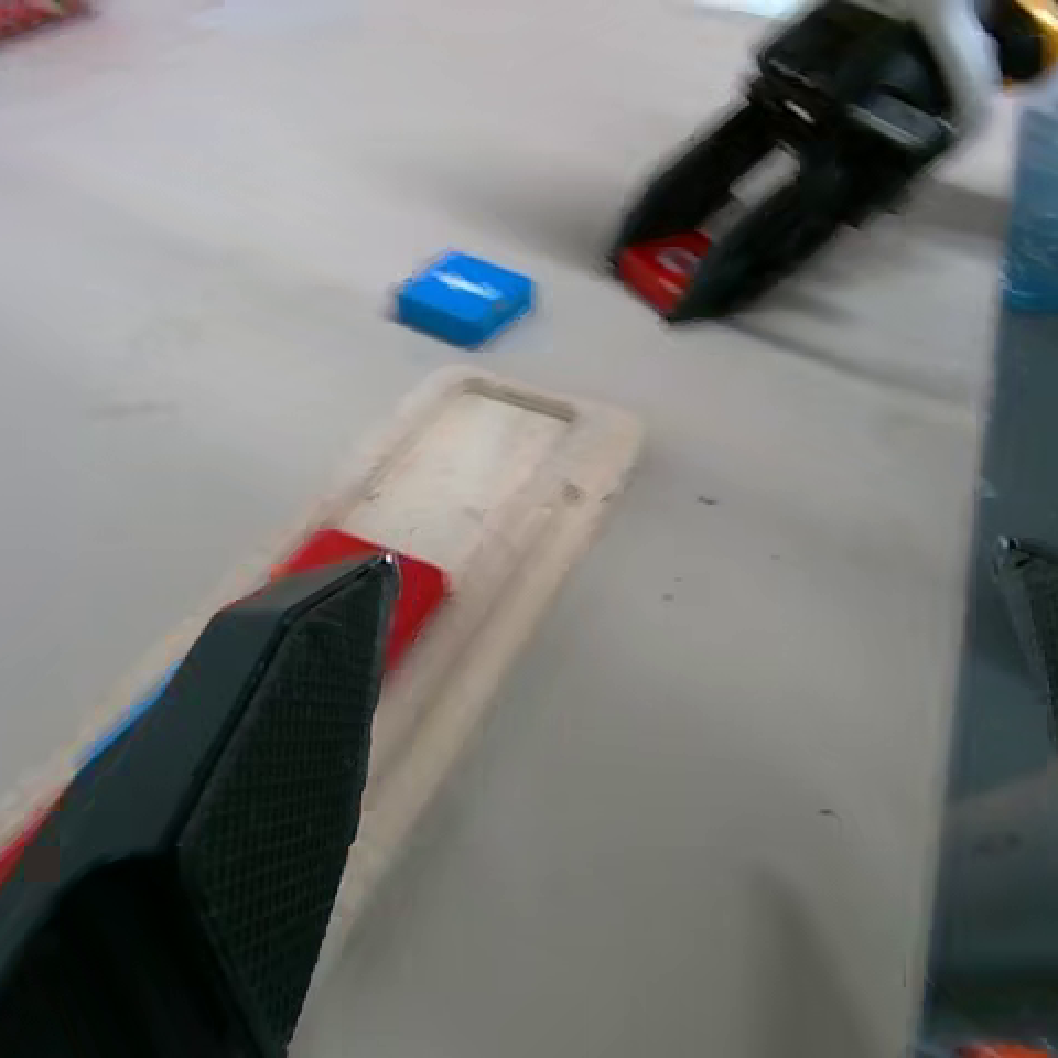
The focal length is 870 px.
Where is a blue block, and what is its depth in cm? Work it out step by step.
Location: (463, 298)
Edge pixels: (407, 280), (515, 319)
Size in pixels = sqrt((515 - 407)^2 + (319 - 280)^2) = 115 px
Actual size: about 3.2 cm
Depth = focal length * actual size / size in pixels = 870 * 3.2 / 115 = 24.2 cm
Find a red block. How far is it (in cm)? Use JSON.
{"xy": [655, 270], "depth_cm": 26.8}
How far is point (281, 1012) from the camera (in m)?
0.07
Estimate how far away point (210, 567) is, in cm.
17.8
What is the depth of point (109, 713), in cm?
15.1
